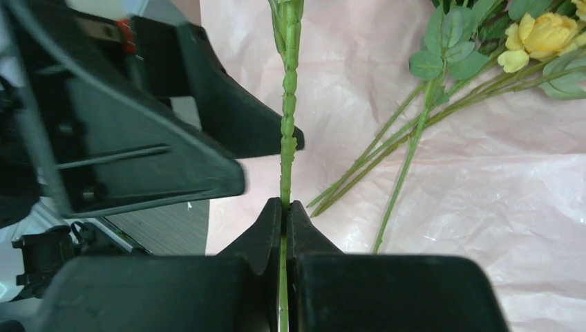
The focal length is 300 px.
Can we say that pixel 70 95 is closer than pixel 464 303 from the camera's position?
No

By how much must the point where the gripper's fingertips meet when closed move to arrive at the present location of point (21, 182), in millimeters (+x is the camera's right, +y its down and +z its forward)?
(-183, -9, 56)

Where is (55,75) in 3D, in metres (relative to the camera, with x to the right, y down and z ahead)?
(-0.098, -0.040, 0.124)

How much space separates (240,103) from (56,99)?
10.2cm

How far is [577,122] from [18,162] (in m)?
0.491

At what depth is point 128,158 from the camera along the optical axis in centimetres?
12.9

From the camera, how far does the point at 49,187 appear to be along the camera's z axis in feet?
0.417

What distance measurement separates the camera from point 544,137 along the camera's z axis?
1.027 ft

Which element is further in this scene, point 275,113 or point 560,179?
point 560,179

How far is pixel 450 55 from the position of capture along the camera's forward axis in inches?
12.87

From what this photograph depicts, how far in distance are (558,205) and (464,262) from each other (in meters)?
0.365

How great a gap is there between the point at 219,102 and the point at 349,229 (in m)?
0.241

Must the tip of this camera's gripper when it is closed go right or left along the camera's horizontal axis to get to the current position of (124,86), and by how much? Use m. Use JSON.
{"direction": "left", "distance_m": 0.066}

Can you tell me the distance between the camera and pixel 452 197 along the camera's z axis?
337 mm

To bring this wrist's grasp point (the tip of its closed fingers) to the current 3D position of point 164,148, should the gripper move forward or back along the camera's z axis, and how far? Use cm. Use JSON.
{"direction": "back", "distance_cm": 2.6}

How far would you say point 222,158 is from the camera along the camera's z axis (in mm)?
119

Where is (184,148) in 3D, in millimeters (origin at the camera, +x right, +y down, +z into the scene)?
(-43, -9, 122)

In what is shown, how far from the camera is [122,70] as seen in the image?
0.177 m

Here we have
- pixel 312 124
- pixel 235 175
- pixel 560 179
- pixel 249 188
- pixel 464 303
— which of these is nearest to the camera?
pixel 464 303

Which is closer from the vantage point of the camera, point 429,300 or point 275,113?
point 429,300

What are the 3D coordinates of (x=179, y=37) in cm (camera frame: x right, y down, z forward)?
(-7.7, -9.3, 20.8)

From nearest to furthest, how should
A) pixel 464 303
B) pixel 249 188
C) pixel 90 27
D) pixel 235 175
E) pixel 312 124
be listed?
pixel 464 303
pixel 235 175
pixel 90 27
pixel 312 124
pixel 249 188

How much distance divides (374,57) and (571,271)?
311 millimetres

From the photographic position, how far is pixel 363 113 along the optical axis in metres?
0.386

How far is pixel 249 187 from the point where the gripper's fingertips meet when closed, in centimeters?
29.1

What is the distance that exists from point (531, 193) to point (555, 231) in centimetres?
4.1

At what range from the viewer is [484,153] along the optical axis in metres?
0.331
